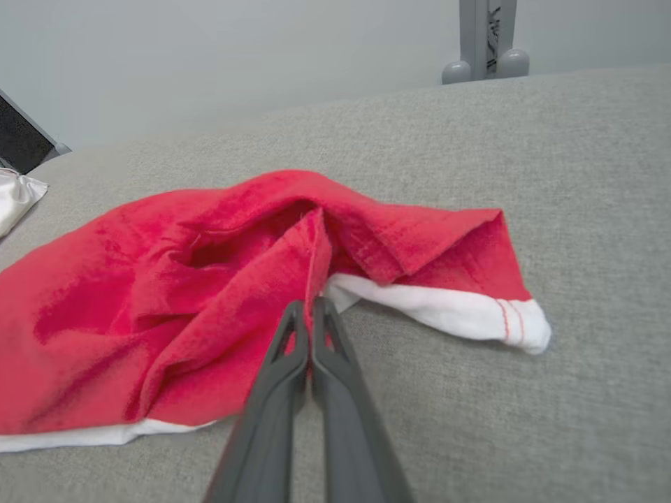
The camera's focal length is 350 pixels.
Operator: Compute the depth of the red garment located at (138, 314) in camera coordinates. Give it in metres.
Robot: 0.137
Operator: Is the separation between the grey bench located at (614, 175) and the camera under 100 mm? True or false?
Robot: False
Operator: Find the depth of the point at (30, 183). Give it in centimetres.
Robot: 35.2
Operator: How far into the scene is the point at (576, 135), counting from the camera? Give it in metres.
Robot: 0.199
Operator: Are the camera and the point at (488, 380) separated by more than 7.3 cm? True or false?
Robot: True
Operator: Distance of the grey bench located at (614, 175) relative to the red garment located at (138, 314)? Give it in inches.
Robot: 9.0
